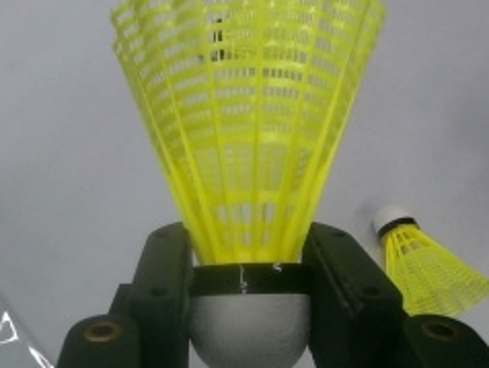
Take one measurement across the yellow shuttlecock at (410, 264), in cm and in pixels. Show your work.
True size ≈ 7.0 cm
Edges: (380, 239), (465, 310)
Size in the image = √((465 − 380)² + (310 − 239)²) = 111 px
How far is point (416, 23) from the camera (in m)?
0.396
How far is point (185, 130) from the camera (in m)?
0.093
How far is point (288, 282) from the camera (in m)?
0.089
